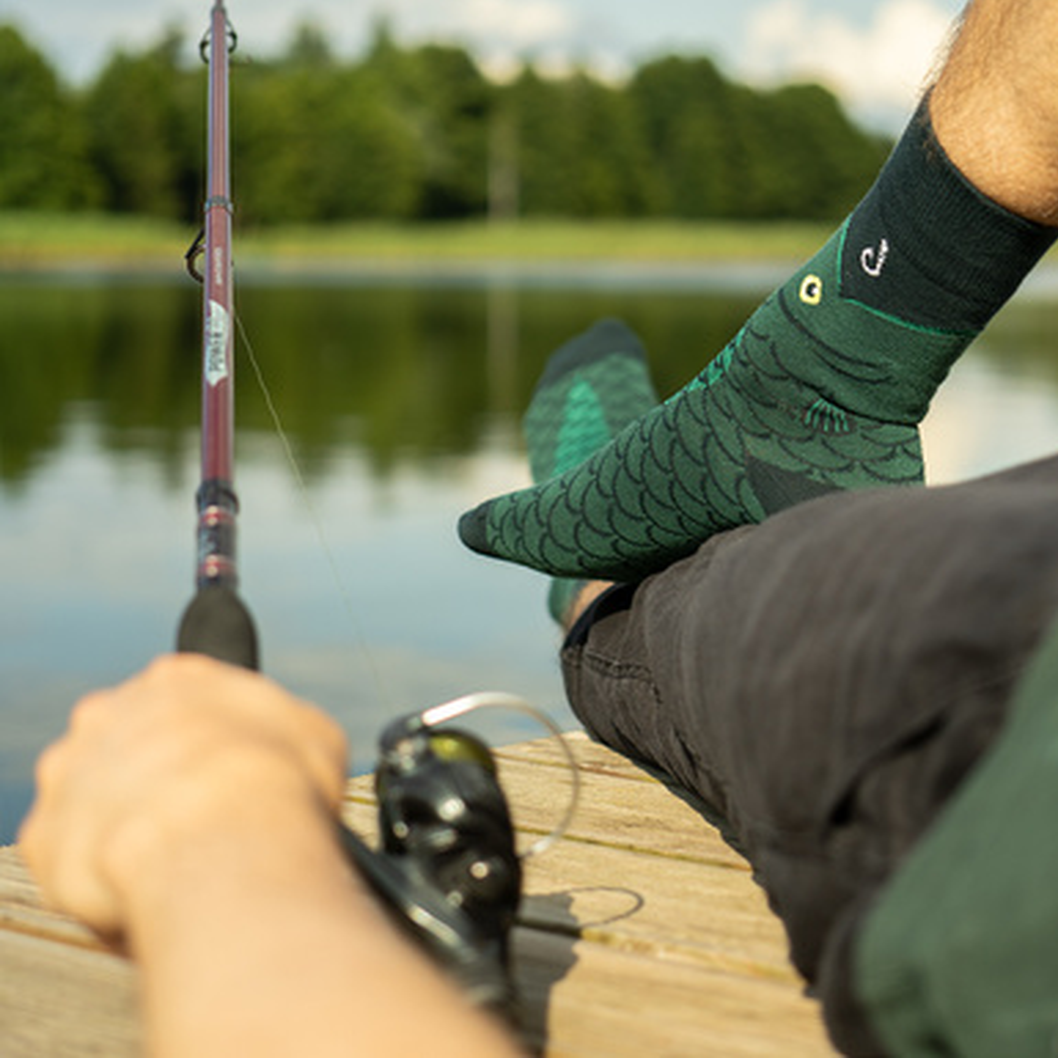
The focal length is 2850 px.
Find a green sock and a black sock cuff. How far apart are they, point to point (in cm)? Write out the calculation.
Green sock: at (790, 386), depth ≈ 170.2 cm
Black sock cuff: at (935, 240), depth ≈ 161.0 cm
Difference across the image ≈ 11.3 cm
Depth difference = 170.2 − 161.0 = 9.2 cm
Total distance = √(difference across the image² + depth difference²) = √(11.3² + 9.2²) = 14.6 cm
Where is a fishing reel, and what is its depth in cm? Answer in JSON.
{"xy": [446, 853], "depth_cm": 114.0}
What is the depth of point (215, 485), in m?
1.29
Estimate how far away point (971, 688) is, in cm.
110.2
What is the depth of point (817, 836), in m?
1.17
